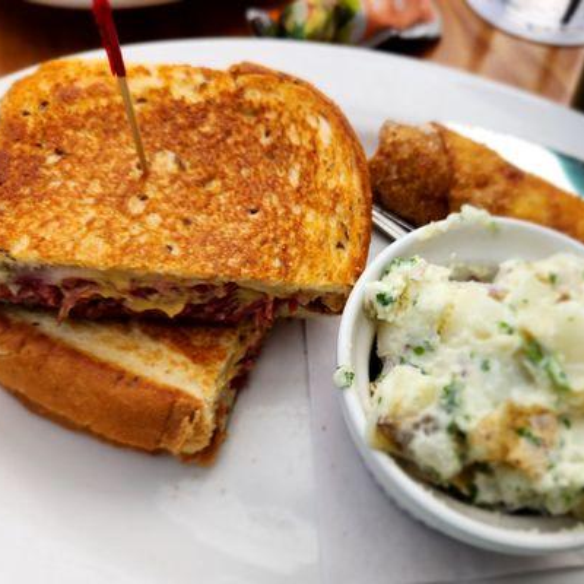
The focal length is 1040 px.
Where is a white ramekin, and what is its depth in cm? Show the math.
Pixel: (419, 492)
Opposite edges: (419, 229), (510, 551)
Size in the image = sqrt((510 - 419)**2 + (551 - 229)**2) = 335 px
Physical size ~ 8.3 cm
Depth = focal length * physical size / size in the image = 1040 * 8.3 / 335 = 25.8 cm
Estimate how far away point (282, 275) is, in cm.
31.3
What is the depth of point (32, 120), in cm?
33.1
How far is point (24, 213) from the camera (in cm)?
31.2
